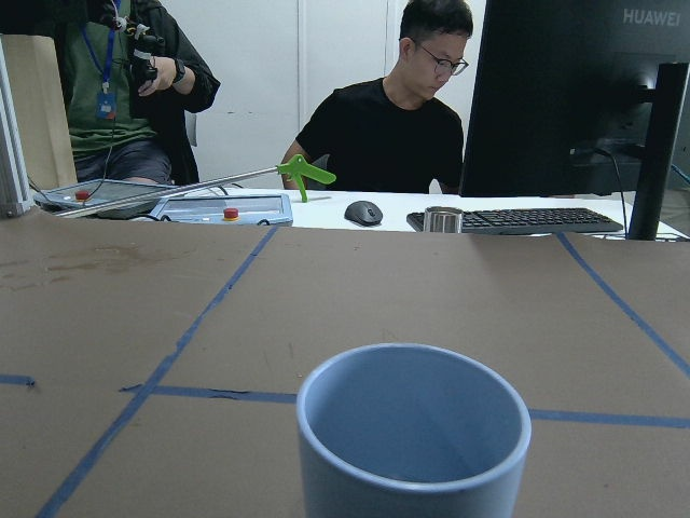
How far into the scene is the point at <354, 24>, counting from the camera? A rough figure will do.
Somewhere near 238 cm.
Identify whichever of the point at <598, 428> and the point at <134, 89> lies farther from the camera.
The point at <134, 89> is further away.
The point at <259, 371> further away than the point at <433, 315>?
no
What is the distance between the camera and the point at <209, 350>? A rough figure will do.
The point at <209, 350> sits about 40 cm away.
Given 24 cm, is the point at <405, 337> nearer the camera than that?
no
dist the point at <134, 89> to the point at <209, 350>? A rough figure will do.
157 cm
